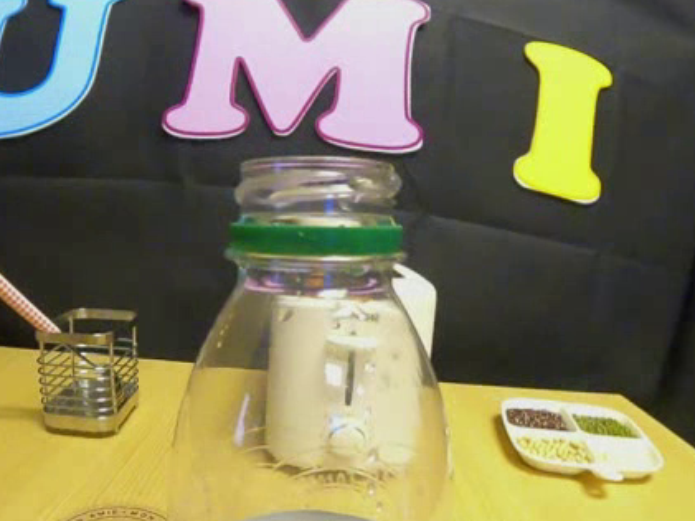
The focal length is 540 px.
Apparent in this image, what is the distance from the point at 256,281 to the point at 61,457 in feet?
1.196

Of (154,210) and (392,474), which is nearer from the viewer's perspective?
(392,474)

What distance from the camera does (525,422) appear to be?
0.487 meters

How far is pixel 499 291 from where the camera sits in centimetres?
76.0

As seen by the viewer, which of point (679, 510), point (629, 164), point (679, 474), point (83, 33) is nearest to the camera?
point (679, 510)

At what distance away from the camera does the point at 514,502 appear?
1.172 ft

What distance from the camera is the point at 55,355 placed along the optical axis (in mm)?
411

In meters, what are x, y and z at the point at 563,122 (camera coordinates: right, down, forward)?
(0.323, -0.255, 0.758)

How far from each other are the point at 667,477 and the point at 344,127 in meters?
0.608

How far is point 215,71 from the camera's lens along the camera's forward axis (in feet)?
2.275

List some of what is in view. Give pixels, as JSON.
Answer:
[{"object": "wire holder", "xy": [89, 371]}, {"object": "striped straw", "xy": [15, 300]}]

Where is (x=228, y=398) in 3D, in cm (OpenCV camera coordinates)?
(-2.1, 2.7, 9.0)

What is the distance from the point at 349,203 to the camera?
0.320 feet

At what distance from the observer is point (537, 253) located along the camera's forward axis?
764 mm

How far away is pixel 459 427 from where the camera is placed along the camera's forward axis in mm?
500

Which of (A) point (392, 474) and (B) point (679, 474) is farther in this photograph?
(B) point (679, 474)

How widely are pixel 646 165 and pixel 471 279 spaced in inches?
15.03

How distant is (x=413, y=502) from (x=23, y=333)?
0.782 meters
